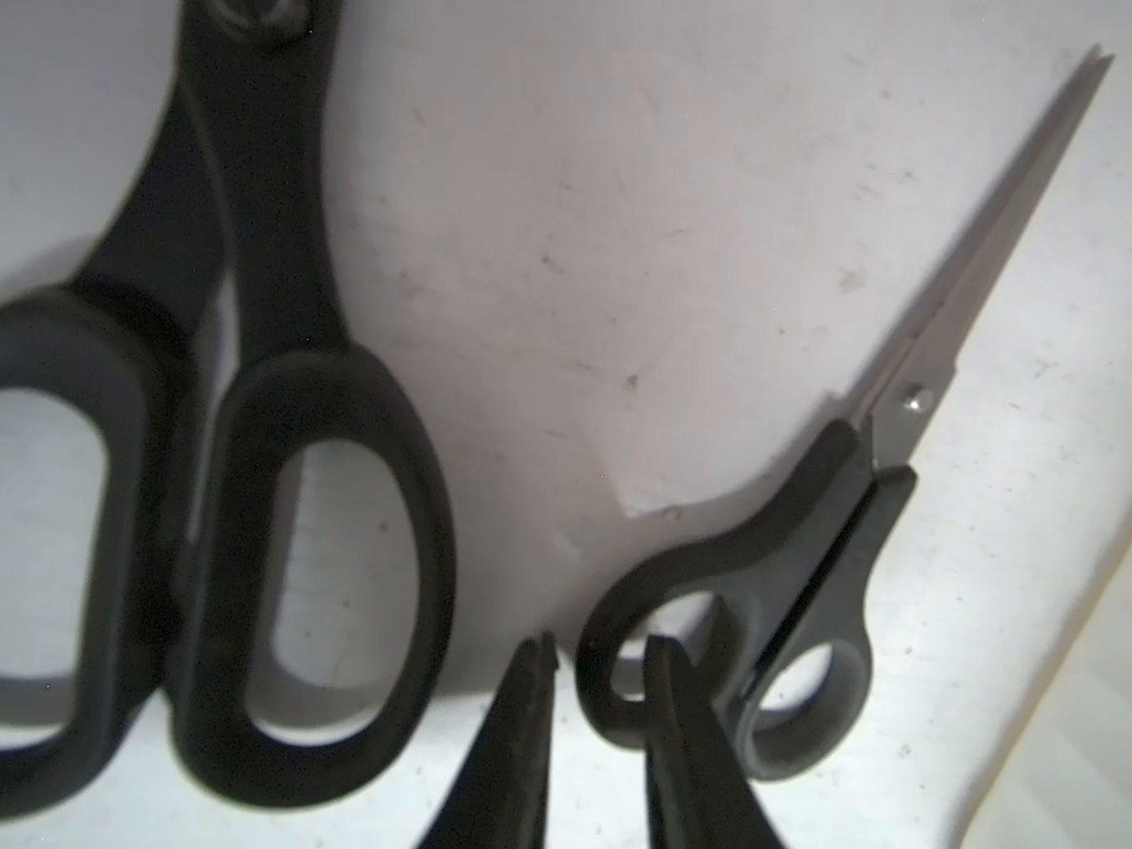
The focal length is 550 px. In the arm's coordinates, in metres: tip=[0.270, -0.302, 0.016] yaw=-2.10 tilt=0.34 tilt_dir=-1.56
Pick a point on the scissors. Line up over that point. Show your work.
Scissors: pixel (90, 343)
Where the gripper would land: (603, 658)
Gap right in the image ~ -0.059 m
Gap up in the image ~ 0.059 m
Image right, in the arm's axes = (cos(yaw), sin(yaw)) = (cos(-2.10), sin(-2.10)) = (-0.505, -0.863)
Image up, in the arm's axes = (-sin(yaw), cos(yaw)) = (0.863, -0.505)
Move = gap right * image right + gap up * image up = -0.059 * (-0.505, -0.863) + 0.059 * (0.863, -0.505) = (0.081, 0.021) m
Goal = tip + move = (0.270, -0.302) + (0.081, 0.021) = (0.351, -0.281) m
Length of the move = sqrt(0.081**2 + 0.021**2) = 0.084 m
Lined up to begin with (within 0.02 m)? 0.084 >= 0.02, so no
